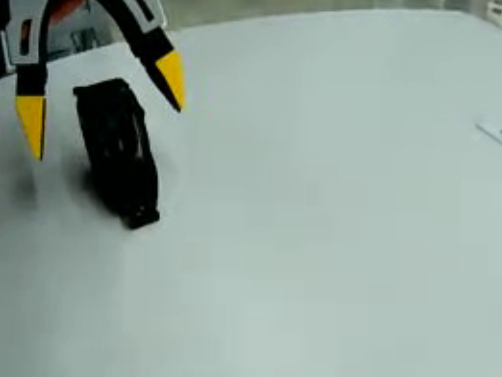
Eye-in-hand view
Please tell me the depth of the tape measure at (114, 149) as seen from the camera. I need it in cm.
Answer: 27.9 cm
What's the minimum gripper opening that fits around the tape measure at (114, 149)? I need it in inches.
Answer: 1.9 in
